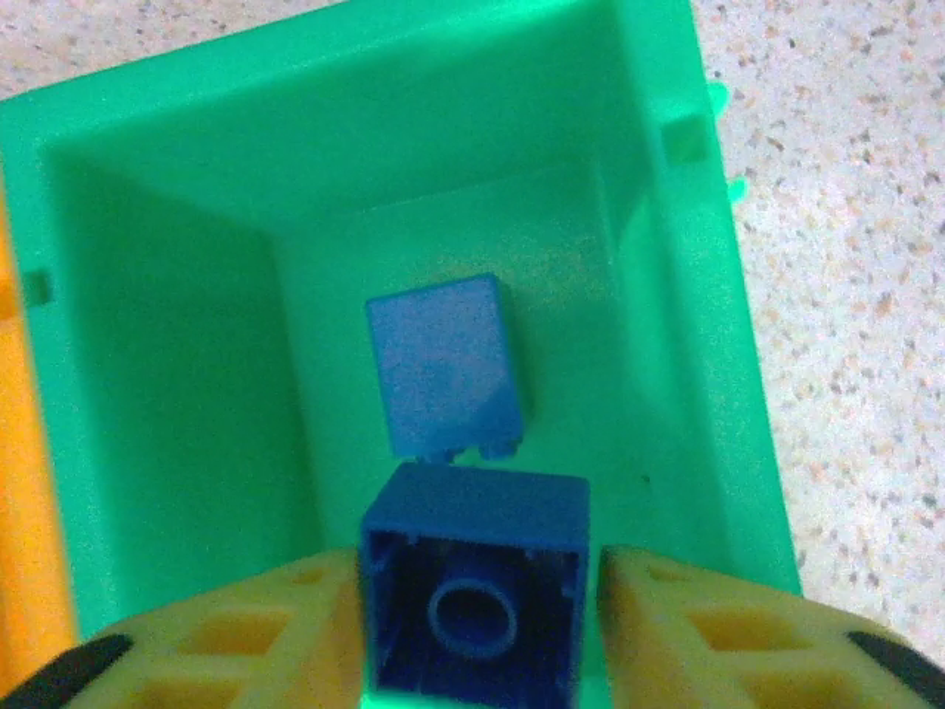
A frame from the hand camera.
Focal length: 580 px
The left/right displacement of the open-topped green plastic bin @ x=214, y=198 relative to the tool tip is 2.5 inches to the left.
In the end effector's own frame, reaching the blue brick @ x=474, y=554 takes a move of 0.1 inches to the left, 0.3 inches up and 0.1 inches back.
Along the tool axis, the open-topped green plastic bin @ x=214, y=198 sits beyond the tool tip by 2.9 inches.
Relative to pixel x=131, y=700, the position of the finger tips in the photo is higher.
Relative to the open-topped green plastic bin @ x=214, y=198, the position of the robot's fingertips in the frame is lower.
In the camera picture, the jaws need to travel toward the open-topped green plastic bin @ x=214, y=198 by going up.
